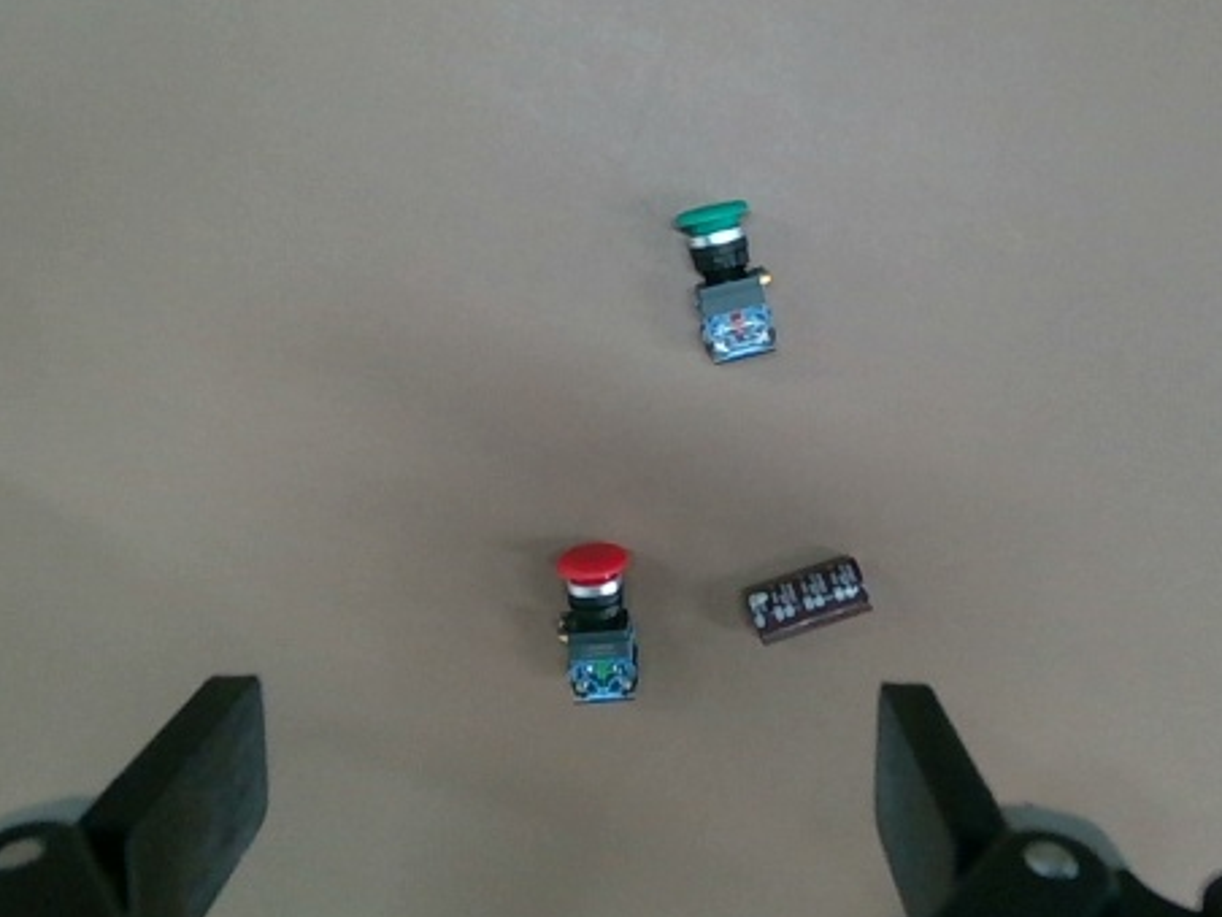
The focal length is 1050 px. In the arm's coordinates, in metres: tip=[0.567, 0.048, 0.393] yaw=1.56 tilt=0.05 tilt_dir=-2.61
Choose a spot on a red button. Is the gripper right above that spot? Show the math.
Red button: pixel (598, 623)
Spot straight below the gripper: (641, 384)
Gap right in the picture ≈ -0.023 m
Gap up in the picture ≈ -0.122 m
Picture right, in the arm's axes = (cos(yaw), sin(yaw)) = (cos(1.56), sin(1.56)) = (0.011, 1.000)
Picture up, in the arm's axes = (-sin(yaw), cos(yaw)) = (-1.000, 0.011)
Move = gap right · picture right + gap up · picture up = -0.023 · (0.011, 1.000) + (-0.122) · (-1.000, 0.011) = (0.122, -0.024) m
New position = tip + move = (0.567, 0.048) + (0.122, -0.024) = (0.689, 0.024) m
Length of the move = √(0.122² + (-0.024)²) = 0.124 m
Lined up (within 0.02 m)? 0.124 ≥ 0.02, so no
